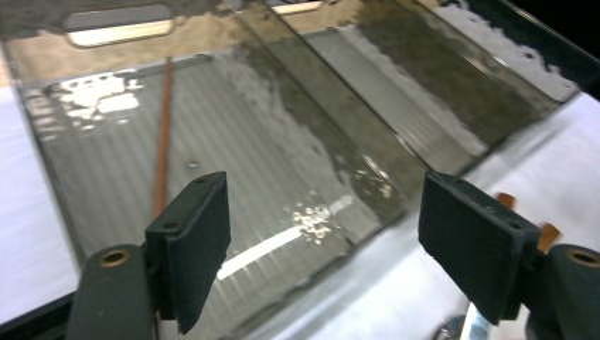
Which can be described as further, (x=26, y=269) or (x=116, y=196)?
(x=116, y=196)

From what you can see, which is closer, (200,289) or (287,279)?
(200,289)

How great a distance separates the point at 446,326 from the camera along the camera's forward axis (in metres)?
0.213

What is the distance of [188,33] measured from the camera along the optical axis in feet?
0.981

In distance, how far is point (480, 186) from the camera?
0.305 meters

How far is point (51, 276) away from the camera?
0.179m

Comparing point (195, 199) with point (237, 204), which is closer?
point (195, 199)

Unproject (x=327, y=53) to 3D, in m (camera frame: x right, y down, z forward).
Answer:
(0.034, -0.145, 0.379)

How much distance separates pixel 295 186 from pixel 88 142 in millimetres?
164

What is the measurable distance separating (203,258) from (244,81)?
22.9cm

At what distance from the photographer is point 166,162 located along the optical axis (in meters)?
0.240

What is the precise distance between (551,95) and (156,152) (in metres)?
0.477

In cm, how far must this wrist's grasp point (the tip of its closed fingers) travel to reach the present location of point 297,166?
14.5

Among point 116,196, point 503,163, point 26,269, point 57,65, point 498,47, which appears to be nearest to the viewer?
point 26,269

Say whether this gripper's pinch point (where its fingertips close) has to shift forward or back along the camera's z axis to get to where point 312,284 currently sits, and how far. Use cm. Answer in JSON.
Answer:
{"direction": "forward", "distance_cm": 2.5}

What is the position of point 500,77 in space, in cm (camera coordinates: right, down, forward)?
(20.1, -9.3, 30.6)

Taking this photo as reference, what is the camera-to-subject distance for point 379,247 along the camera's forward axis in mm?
241

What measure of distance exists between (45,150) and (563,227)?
414mm

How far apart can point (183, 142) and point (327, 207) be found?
131 mm

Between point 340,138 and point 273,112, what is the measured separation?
0.080 m

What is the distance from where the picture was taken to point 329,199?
241mm

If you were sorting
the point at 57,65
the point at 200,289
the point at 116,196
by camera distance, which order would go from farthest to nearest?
the point at 57,65 → the point at 116,196 → the point at 200,289

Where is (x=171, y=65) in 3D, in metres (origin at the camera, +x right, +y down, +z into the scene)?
(-0.127, -0.104, 0.304)

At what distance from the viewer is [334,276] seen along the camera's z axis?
22.0 cm

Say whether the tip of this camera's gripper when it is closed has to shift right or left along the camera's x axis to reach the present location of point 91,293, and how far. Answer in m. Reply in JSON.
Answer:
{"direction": "left", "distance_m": 0.047}

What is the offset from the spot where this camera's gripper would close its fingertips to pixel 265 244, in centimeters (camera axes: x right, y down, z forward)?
(-3.4, 4.5, 10.7)

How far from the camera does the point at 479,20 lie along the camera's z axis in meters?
0.437
